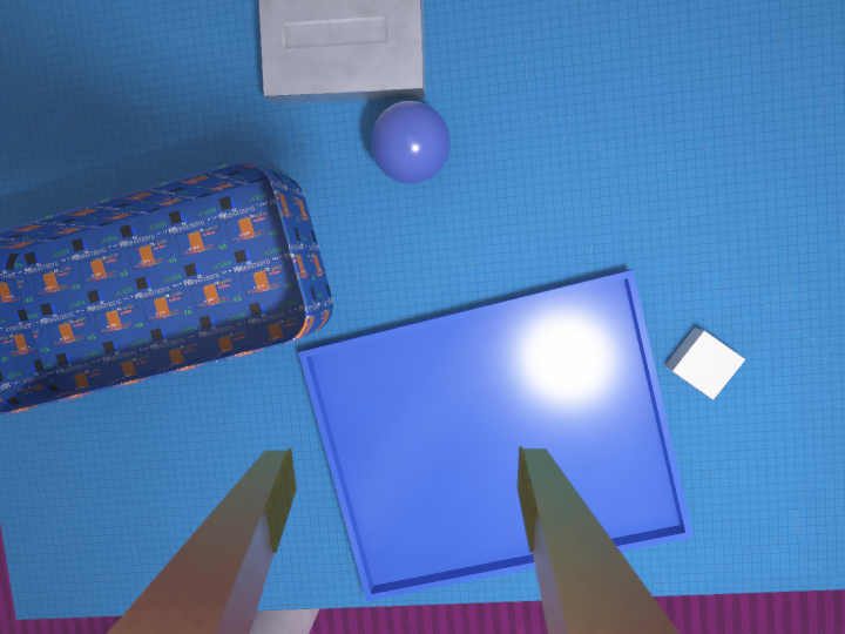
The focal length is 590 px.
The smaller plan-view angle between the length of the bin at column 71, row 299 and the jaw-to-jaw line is 14 degrees.
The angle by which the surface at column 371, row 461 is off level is 0 degrees.
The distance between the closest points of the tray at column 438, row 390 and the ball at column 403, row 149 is 11.7 cm.
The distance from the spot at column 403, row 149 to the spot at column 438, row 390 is 21.7 cm.
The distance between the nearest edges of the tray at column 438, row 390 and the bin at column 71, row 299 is 1.4 cm.
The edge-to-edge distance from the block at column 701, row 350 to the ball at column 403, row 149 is 26.0 cm.
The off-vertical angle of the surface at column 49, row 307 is 90 degrees.
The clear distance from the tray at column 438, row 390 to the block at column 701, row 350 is 1.2 cm.
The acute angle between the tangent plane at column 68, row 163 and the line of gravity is 90 degrees.
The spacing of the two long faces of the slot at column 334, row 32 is 2.1 cm.
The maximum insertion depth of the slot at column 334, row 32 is 0.7 cm.
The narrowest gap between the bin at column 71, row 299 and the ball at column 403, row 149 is 7.5 cm.
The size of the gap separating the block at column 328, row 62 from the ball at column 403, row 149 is 1.2 cm.
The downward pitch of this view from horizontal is 82 degrees.
